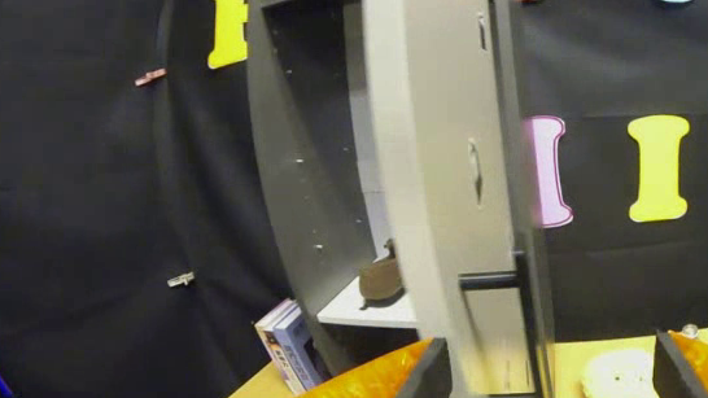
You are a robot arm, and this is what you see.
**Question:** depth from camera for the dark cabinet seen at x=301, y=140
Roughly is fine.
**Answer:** Somewhere near 71 centimetres.

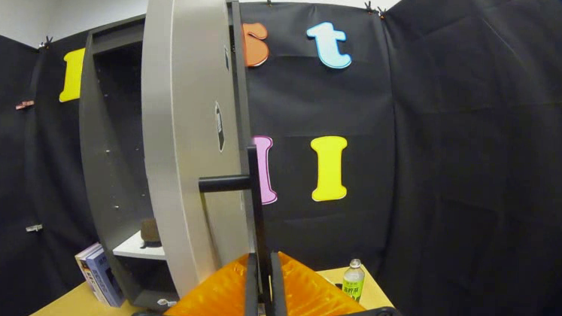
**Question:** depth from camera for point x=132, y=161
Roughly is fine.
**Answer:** Somewhere near 63 centimetres.

